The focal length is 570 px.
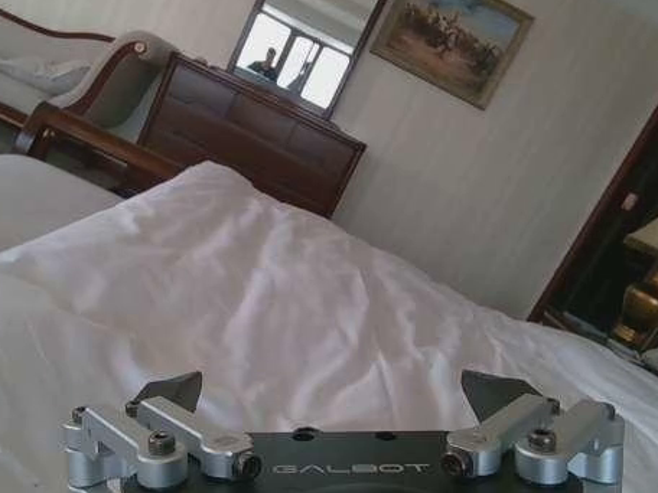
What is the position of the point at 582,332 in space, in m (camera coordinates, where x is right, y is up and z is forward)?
(1.031, -0.351, 2.356)

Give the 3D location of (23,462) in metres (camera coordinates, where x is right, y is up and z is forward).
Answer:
(-0.181, -0.128, 0.327)

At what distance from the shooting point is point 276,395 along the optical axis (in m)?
0.600

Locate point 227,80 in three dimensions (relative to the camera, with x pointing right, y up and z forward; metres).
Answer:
(-0.535, 0.875, 2.972)

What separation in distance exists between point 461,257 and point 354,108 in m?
1.178

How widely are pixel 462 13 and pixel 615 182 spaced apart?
1398 mm

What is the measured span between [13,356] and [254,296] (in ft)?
1.424

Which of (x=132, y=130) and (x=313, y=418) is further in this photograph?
(x=132, y=130)

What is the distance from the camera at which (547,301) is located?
12.194 feet

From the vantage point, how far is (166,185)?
1.187m

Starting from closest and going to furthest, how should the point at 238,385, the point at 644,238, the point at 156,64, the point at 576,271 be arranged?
the point at 238,385, the point at 644,238, the point at 156,64, the point at 576,271

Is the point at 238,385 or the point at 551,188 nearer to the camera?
the point at 238,385

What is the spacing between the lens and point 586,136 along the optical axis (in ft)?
11.828

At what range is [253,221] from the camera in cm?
125.3

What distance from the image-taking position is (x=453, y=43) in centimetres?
343.8

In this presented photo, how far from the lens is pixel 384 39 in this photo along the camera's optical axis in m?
3.414

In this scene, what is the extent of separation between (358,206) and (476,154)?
0.802 meters

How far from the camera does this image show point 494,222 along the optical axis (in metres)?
3.702

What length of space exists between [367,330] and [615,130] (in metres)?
3.318

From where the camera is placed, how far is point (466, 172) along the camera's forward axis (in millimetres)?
3620

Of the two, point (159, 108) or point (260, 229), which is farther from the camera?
point (159, 108)

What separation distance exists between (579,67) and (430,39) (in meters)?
0.924

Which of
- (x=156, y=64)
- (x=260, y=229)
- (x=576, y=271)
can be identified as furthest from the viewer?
(x=576, y=271)
